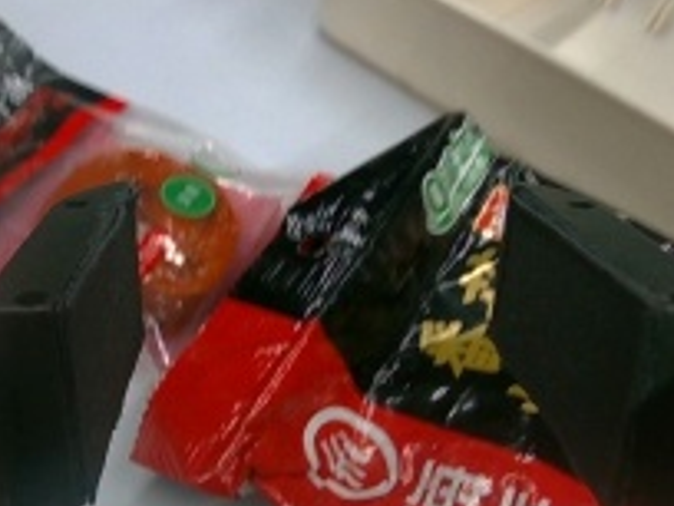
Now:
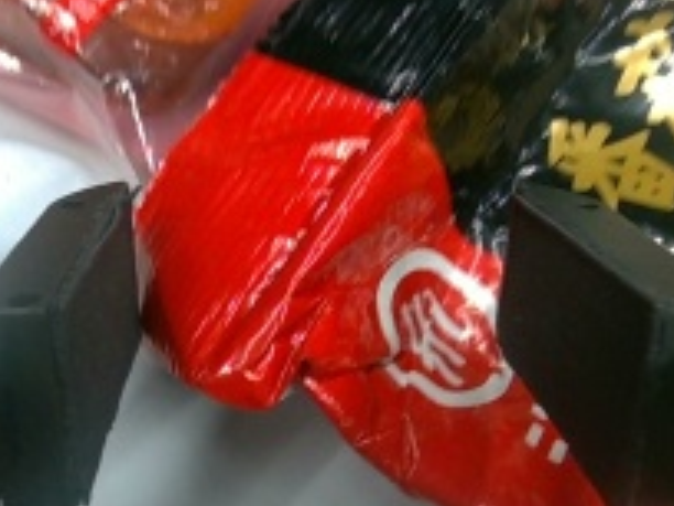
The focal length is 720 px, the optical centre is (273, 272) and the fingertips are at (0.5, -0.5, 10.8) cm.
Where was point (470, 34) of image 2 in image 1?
[351, 277]
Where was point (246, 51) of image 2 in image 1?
[222, 297]
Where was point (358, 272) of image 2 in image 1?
[289, 418]
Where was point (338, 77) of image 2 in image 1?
[275, 308]
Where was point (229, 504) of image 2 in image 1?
out of view
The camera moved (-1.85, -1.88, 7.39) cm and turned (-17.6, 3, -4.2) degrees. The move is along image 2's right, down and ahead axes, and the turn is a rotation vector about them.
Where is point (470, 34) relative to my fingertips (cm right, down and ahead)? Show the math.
In image 1: (351, 277)
Lens distortion: small
Without the rotation = (351, 277) rotated by (17.6, -3, 4.2) degrees = (323, 54)
Parallax in x = 323 - 470 = -147 px
Pixels from centre = 323 - 273 = 50 px
Depth = (focal length * move right - pixels from centre * move ahead) / parallax = (720 * (-1.85) - 50 * 7.39) / (-147) = (-1332 - 369.5) / (-147) = -1701.5 / (-147) = 11.6 cm
Right of the camera = (x - centre x) * depth / focal length = (470 - 273) * 11.6 / 720 = 3.2 cm
Down from the camera = (y - centre y) * depth / focal length = (34 - 272) * 11.6 / 720 = -3.8 cm
Offset = (right, down, depth) - fingertips = (3.2, -3.8, 11.6) - (0.5, -0.5, 10.8) = (2.7, -3.3, 0.8) cm
Between the fingers? no
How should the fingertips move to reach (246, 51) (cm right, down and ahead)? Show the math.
In image 1: (222, 297)
Lens distortion: small
Without the rotation = (222, 297) rotated by (17.6, -3, 4.2) degrees = (188, 65)
Parallax in x = 188 - 246 = -58 px
Pixels from centre = 188 - 273 = -85 px
Depth = (focal length * move right - pixels from centre * move ahead) / parallax = (720 * (-1.85) - (-85) * 7.39) / (-58) = (-1332 - (-628.15)) / (-58) = -703.85 / (-58) = 12.1 cm
Right of the camera = (x - centre x) * depth / focal length = (246 - 273) * 12.1 / 720 = -0.5 cm
Down from the camera = (y - centre y) * depth / focal length = (51 - 272) * 12.1 / 720 = -3.7 cm
Offset = (right, down, depth) - fingertips = (-0.5, -3.7, 12.1) - (0.5, -0.5, 10.8) = (-1.0, -3.2, 1.3) cm
Between the fingers? no
